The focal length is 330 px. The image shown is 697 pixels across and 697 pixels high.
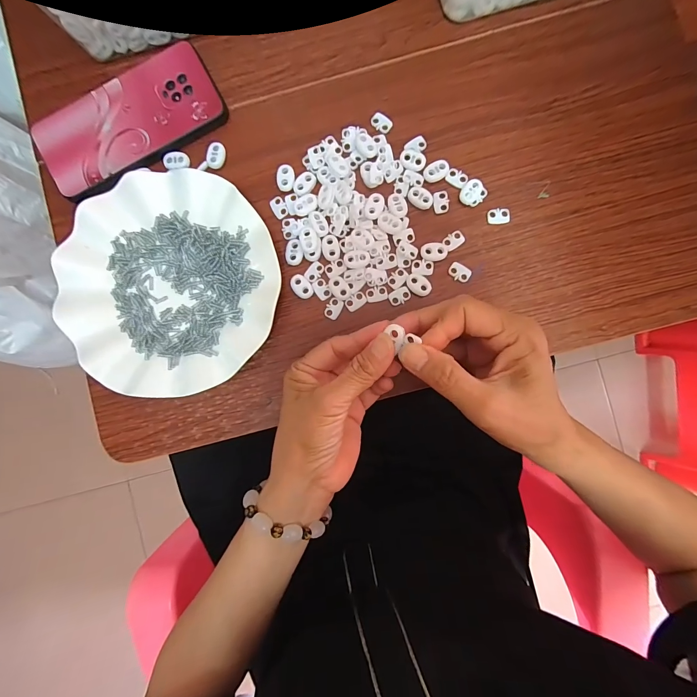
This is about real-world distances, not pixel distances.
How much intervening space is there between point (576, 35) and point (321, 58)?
8.83 inches

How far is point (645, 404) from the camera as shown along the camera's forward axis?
2.555 ft

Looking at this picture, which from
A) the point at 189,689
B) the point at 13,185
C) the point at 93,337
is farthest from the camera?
the point at 13,185

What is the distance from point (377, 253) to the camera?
28.7 centimetres

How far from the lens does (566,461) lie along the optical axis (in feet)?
0.708

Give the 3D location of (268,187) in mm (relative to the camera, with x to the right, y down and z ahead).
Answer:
(-71, -144, 294)

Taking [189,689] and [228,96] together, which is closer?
[189,689]

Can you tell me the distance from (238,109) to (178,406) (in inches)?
10.81

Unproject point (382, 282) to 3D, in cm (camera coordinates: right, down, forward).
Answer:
(3.0, -5.8, 28.8)

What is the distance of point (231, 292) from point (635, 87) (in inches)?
15.38

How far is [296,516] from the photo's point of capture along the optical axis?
0.713 feet

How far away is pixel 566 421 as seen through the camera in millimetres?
210

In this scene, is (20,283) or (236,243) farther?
(20,283)

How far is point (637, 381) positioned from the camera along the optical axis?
77.9cm

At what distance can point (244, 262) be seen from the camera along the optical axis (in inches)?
11.02

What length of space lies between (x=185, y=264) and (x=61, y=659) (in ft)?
5.878

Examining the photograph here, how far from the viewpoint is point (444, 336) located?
0.693ft

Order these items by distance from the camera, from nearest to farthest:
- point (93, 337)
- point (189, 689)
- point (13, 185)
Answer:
point (189, 689), point (93, 337), point (13, 185)

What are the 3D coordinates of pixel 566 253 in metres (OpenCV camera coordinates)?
(0.191, -0.083, 0.288)

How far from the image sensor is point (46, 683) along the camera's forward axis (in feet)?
3.846

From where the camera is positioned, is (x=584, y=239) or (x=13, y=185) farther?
(x=13, y=185)

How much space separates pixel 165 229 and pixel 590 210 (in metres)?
0.370

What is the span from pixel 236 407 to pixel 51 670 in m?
1.732
